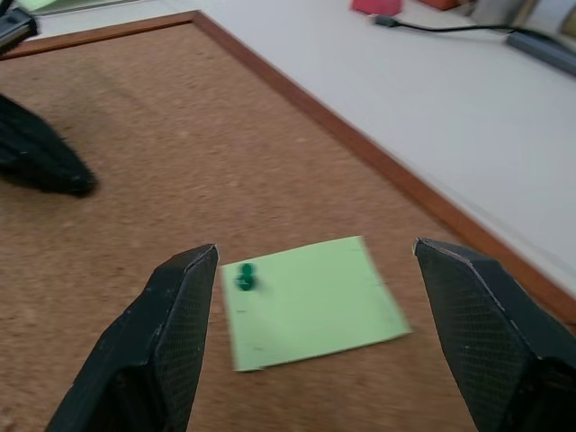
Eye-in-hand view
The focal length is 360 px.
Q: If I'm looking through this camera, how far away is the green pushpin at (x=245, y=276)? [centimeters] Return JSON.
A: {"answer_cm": 15.5}
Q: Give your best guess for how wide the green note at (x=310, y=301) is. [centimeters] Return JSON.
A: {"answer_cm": 5.2}
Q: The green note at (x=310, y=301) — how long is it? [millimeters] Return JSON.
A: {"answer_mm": 73}
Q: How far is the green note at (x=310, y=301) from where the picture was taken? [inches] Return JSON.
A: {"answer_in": 6.2}
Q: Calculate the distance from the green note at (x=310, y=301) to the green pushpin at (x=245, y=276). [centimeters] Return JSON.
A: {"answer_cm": 3.1}
